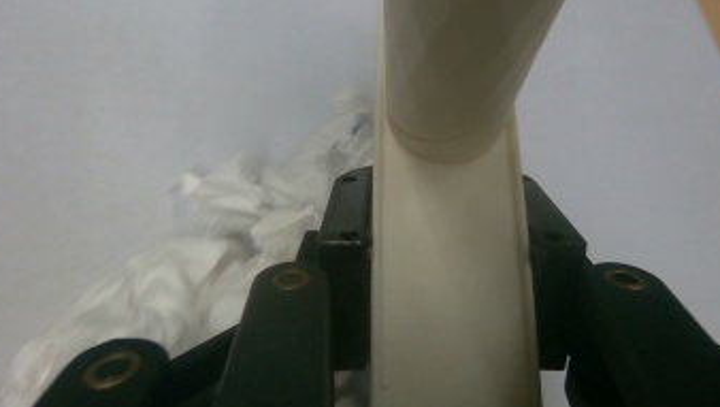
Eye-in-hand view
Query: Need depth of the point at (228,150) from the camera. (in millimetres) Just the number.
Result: 159
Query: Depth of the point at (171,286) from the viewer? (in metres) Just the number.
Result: 0.113
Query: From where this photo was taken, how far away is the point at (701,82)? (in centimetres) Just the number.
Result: 23.1
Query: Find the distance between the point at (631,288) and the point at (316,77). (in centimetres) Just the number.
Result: 13.6
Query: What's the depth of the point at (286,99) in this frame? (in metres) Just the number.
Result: 0.171
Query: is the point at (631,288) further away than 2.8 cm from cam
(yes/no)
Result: yes
